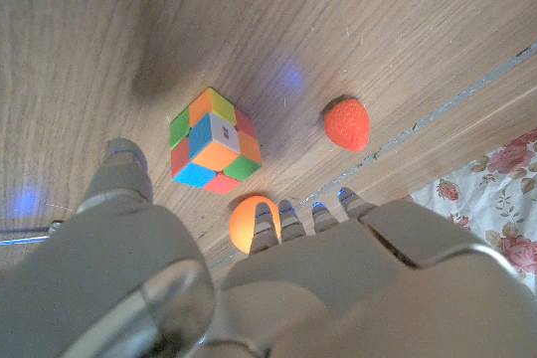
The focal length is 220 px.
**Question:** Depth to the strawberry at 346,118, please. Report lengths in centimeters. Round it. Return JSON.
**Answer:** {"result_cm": 20}

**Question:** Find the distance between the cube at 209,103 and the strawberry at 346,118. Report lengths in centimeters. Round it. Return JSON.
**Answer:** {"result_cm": 11}

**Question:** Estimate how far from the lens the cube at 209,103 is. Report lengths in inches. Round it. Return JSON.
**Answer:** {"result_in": 6}

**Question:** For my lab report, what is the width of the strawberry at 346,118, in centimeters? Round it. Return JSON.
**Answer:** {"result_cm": 4}

